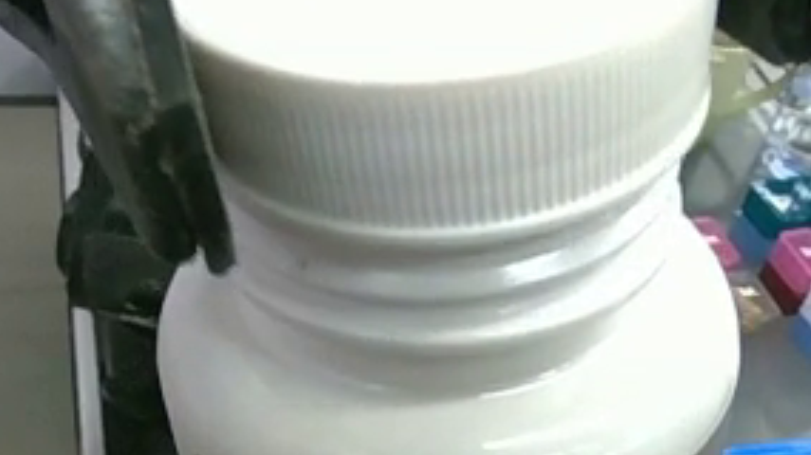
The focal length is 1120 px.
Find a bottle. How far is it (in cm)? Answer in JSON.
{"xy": [451, 385], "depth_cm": 7.9}
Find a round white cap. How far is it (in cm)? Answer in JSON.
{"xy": [445, 21], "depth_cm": 6.6}
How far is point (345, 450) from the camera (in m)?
0.080
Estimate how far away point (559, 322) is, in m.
0.077
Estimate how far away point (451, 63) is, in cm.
6.2
